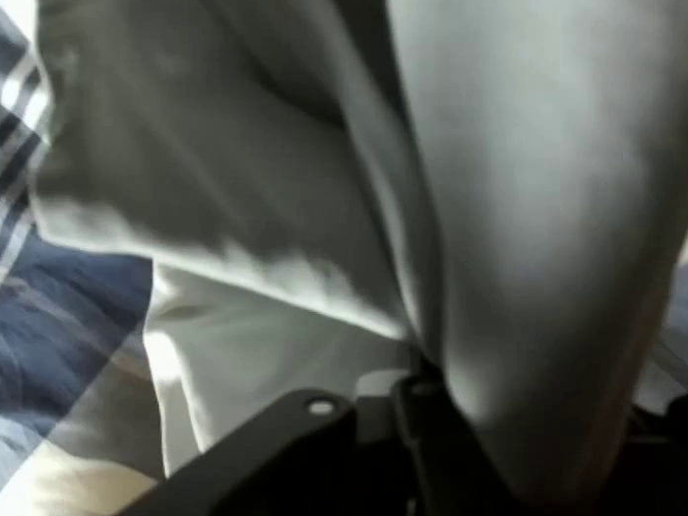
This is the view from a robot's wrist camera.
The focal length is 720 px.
Query: Which is nearer to us in this shot, point 10,154 or point 288,415? Use a full sentence.
Result: Of point 10,154 and point 288,415, the one in front from the camera's view is point 288,415.
Query: Which is nearer to us in this shot, point 370,393 or point 570,419? Use a full sentence.
Result: Of point 370,393 and point 570,419, the one in front from the camera's view is point 570,419.
Query: Measure the straight-line distance from point 163,505 to point 618,378. Use a full sentence.
Result: The segment joining point 163,505 and point 618,378 has a length of 7 cm.
Query: Checking: how far is point 288,415 from point 370,393? Use a full sentence.
Result: The distance from point 288,415 to point 370,393 is 2 cm.
Query: what depth is point 544,484 at
Use a full sentence.
Result: From where the picture was taken, point 544,484 is about 10 cm away.
Query: Distance of point 10,154 relative to point 544,484? Use a full sentence.
Result: The Euclidean distance from point 544,484 to point 10,154 measures 26 cm.
